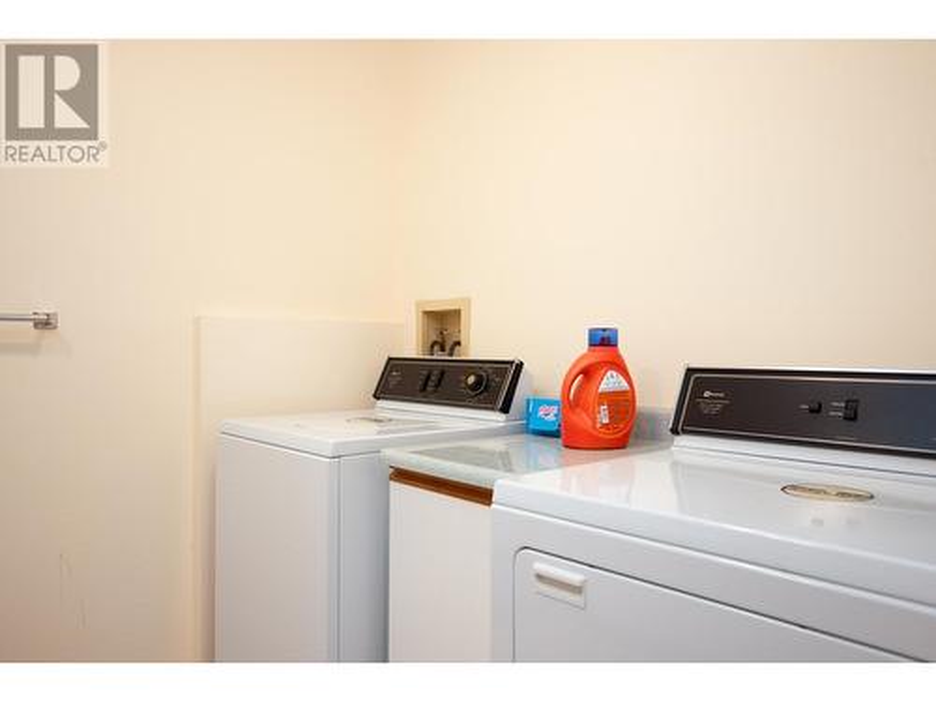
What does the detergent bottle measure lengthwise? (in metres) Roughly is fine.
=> 0.3 meters
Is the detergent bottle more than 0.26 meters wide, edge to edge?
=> no
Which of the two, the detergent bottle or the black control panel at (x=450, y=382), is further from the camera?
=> the black control panel
